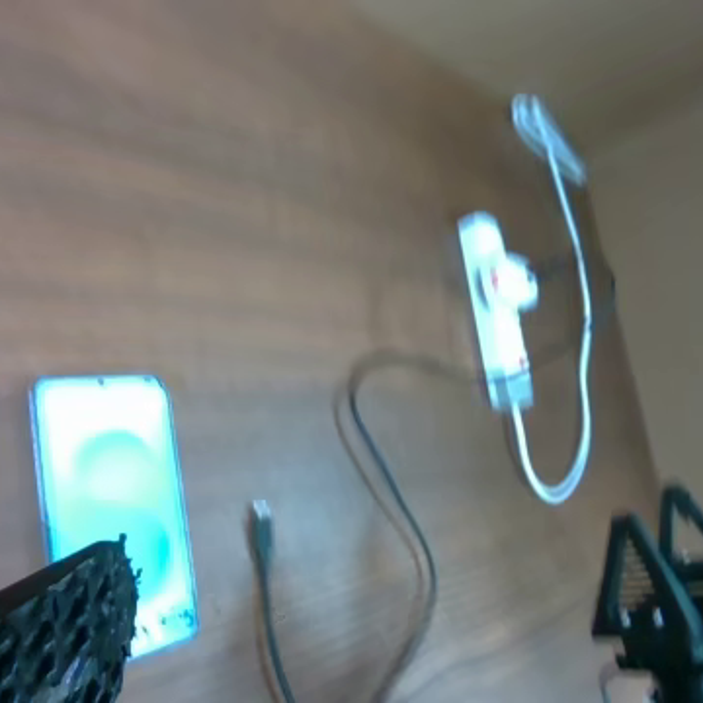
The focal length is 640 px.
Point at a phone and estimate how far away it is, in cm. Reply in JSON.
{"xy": [102, 426], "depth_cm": 33.9}
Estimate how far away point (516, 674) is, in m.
0.576
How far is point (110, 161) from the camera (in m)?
0.391
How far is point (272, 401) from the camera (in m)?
0.441
